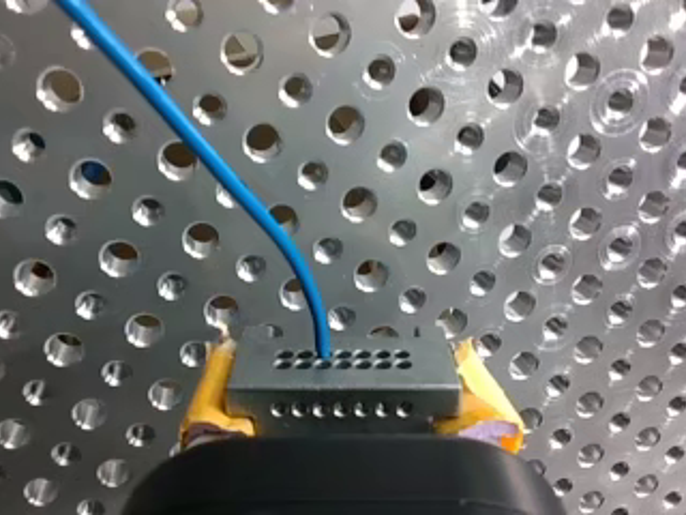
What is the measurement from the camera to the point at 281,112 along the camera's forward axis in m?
0.151

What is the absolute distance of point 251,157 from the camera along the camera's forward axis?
0.504 ft

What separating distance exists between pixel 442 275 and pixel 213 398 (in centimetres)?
7.6

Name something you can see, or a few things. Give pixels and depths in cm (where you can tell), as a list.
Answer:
- blue cable (198, 138)
- grey connector (344, 376): 12.1 cm

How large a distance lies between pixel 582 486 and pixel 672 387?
43 mm

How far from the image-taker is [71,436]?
171 mm

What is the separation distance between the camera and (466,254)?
0.174 m

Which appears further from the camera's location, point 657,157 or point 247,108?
point 657,157

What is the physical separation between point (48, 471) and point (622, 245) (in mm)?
170

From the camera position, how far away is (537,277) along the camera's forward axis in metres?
0.181

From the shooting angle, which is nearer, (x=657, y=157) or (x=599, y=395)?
(x=657, y=157)

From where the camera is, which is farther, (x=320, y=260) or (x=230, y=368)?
(x=320, y=260)

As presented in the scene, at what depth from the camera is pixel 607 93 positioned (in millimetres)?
165

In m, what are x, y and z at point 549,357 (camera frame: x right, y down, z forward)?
(0.061, 0.030, 0.191)

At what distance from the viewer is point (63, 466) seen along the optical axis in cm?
17.3

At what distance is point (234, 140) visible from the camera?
0.151m

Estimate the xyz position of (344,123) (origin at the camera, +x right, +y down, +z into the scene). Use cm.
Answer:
(0.0, -3.3, 16.2)

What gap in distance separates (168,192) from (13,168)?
33 mm
